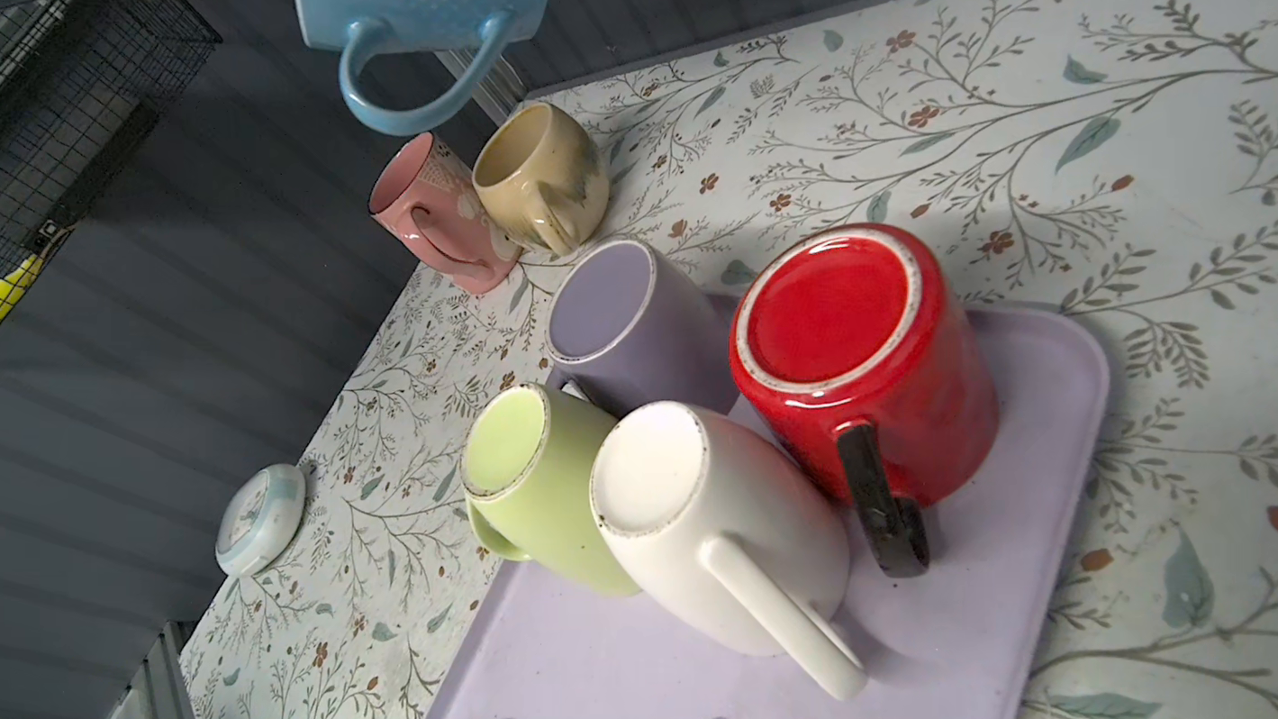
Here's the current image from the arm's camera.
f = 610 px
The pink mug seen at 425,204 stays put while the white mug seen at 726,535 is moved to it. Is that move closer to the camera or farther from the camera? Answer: farther
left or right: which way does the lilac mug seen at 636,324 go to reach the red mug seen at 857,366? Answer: right
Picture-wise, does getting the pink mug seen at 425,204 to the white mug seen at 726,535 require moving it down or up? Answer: down
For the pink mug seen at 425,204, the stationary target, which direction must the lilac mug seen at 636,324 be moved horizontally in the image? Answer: left
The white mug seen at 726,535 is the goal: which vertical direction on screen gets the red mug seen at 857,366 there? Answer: down
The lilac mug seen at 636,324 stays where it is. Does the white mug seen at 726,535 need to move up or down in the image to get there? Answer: up
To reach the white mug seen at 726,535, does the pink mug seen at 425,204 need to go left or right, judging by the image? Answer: right
